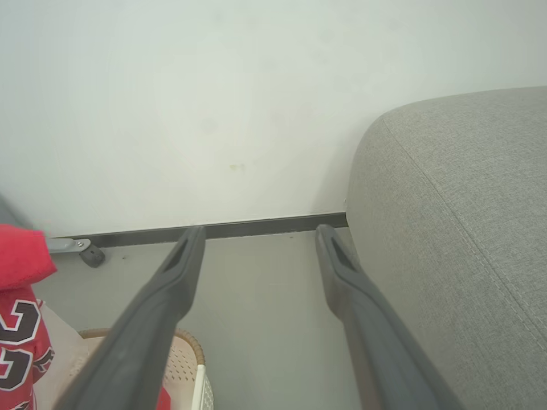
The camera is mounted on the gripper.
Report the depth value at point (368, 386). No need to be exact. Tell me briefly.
Somewhere near 6 cm.
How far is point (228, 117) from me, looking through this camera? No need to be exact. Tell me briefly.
The depth is 55 cm.
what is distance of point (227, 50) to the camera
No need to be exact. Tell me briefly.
Roughly 49 cm.
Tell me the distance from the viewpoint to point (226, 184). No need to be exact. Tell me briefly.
Around 64 cm.
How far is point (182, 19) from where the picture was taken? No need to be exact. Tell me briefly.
Approximately 46 cm.
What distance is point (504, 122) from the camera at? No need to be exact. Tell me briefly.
About 32 cm.
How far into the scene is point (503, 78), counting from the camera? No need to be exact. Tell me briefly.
49 cm from the camera.
